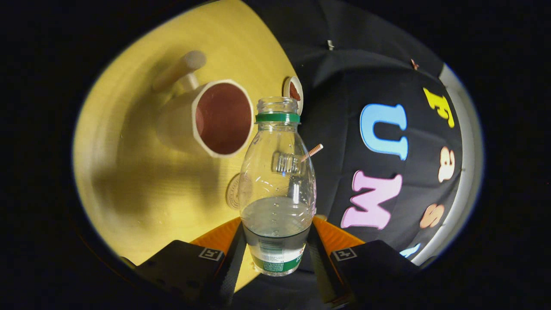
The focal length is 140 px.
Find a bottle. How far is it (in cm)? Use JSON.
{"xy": [276, 194], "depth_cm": 9.0}
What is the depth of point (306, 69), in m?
0.701
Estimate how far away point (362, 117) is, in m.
0.595
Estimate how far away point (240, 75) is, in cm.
24.8
